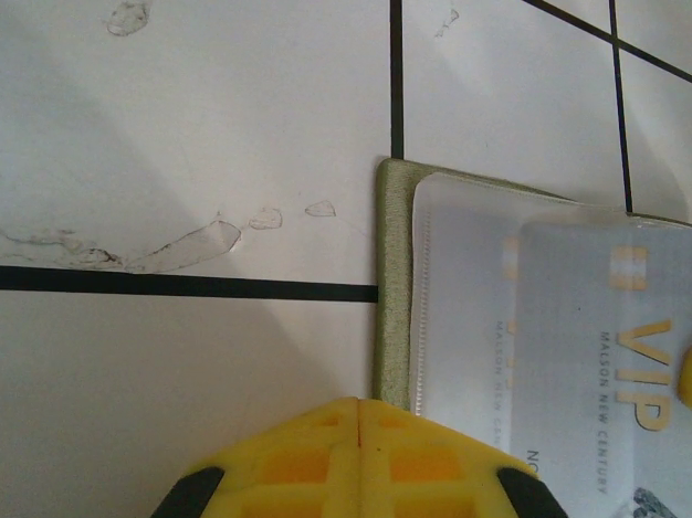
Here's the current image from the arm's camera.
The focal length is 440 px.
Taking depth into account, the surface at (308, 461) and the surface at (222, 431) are 0.020 m apart.
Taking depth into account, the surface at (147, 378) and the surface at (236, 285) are 0.023 m apart.
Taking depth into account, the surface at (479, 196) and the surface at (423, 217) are 0.020 m apart.
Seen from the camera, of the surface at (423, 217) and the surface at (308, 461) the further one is the surface at (423, 217).
